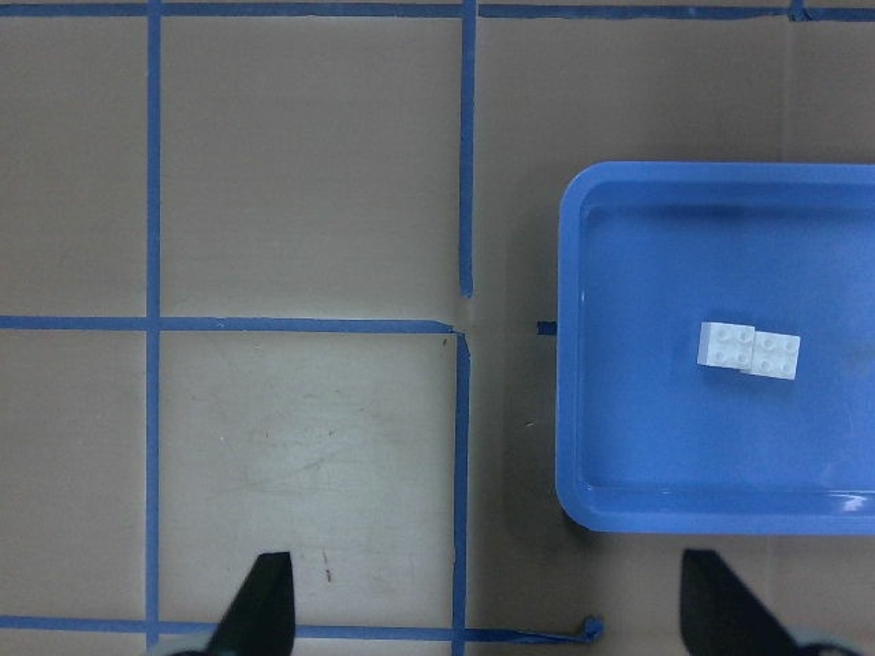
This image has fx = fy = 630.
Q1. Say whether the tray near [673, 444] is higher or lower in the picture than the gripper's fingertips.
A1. higher

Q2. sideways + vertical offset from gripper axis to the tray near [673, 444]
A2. right by 163 mm, then down by 66 mm

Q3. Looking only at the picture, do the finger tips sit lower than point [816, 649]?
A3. no

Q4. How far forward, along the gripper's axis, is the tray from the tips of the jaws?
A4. 320 mm

